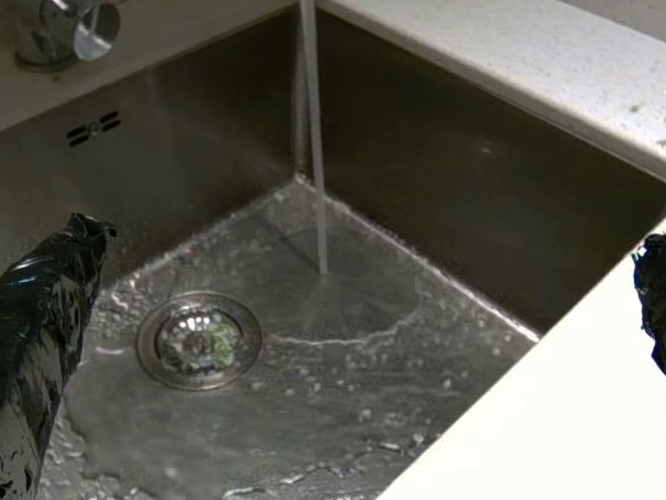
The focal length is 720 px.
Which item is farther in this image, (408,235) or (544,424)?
(408,235)

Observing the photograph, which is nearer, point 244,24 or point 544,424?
point 544,424

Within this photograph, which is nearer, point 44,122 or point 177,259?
point 44,122

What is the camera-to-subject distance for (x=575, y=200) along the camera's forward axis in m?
0.601

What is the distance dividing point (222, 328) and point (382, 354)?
15.5cm

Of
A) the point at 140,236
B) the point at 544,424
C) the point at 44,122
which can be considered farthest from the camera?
the point at 140,236

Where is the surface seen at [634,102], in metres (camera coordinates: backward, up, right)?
(-0.596, 0.116, 0.240)

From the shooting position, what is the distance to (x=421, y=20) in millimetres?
679

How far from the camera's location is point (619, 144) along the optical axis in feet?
1.843

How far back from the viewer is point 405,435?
60.6 centimetres

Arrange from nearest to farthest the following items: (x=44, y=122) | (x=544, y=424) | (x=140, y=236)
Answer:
(x=544, y=424), (x=44, y=122), (x=140, y=236)

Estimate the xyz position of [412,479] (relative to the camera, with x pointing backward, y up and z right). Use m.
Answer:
(-0.352, -0.115, 0.040)

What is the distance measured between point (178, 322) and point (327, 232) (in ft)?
0.622

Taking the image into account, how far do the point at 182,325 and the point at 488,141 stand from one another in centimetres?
32.9

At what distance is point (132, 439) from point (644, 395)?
0.409 m

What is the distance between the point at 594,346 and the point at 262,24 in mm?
429

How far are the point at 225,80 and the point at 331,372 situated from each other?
287 millimetres

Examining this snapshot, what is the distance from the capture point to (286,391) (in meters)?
0.640

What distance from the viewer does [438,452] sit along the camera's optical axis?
36.3cm

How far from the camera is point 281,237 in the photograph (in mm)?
765

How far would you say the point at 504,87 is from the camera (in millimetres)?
611

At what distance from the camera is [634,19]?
670 mm

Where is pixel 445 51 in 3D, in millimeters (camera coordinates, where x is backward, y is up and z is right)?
(-641, 170, 96)
